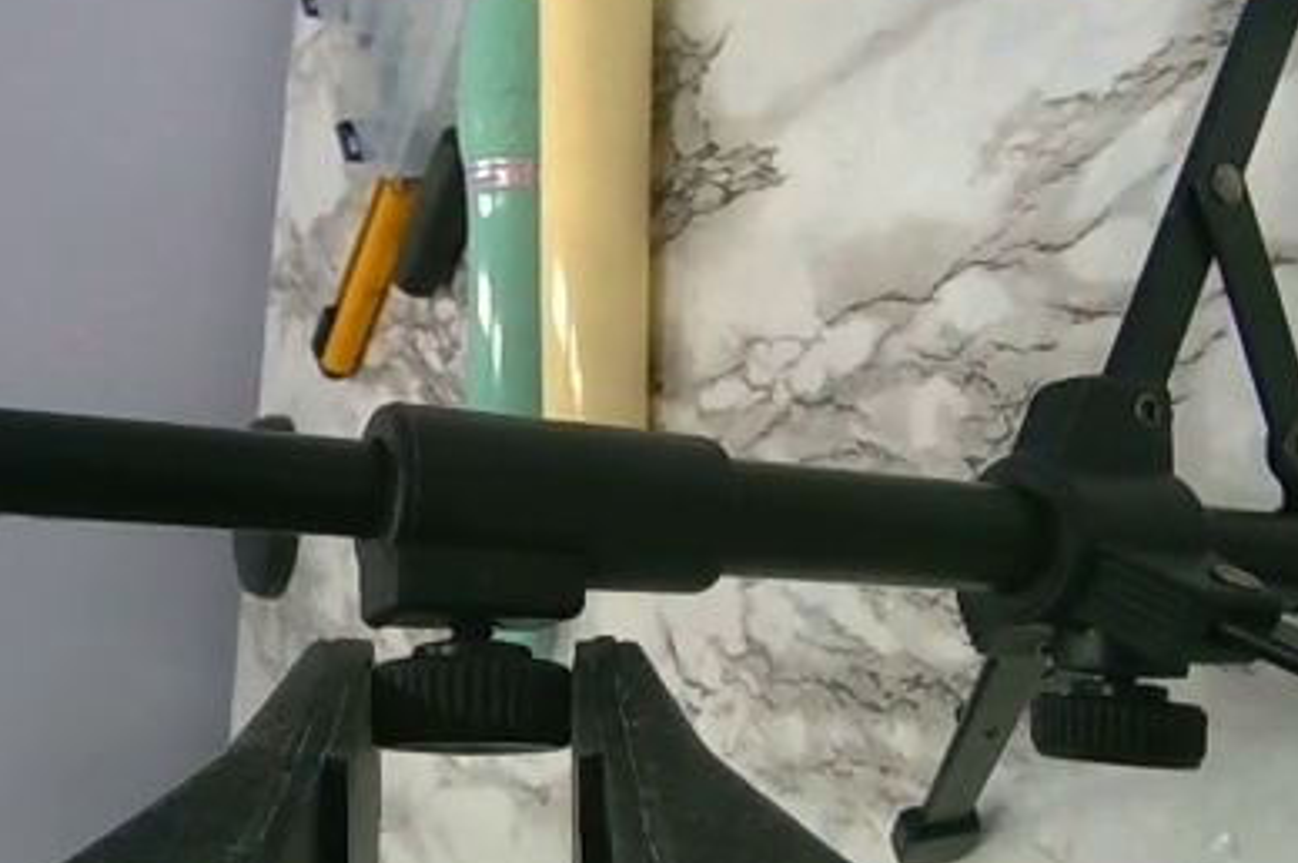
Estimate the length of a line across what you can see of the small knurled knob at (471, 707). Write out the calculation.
Real size ≈ 1.1 cm
Edge pixels: (471, 640), (471, 754)
Size in pixels = 754 - 640 = 114 px
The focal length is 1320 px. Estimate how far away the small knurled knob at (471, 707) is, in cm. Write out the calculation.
Distance = focal length · real size / size in pixels = 1320 · 1.1 / 114 = 12.7 cm
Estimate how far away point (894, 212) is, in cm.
30.8
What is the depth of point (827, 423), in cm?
32.6
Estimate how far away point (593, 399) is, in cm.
38.7
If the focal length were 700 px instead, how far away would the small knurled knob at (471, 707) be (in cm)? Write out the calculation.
Distance = focal length · real size / size in pixels = 700 · 1.1 / 114 = 6.8 cm
